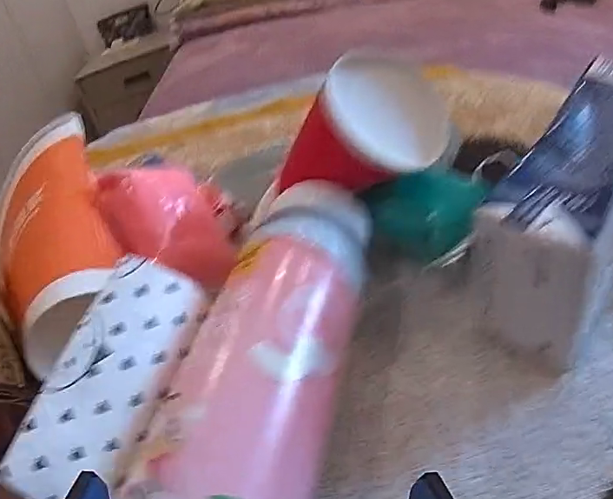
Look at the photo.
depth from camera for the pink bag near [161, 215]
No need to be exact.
Somewhere near 8 in.

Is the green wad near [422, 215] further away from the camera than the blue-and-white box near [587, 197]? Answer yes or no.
yes

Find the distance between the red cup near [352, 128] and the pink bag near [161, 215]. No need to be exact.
3 in or so.

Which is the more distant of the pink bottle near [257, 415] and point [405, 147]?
point [405, 147]

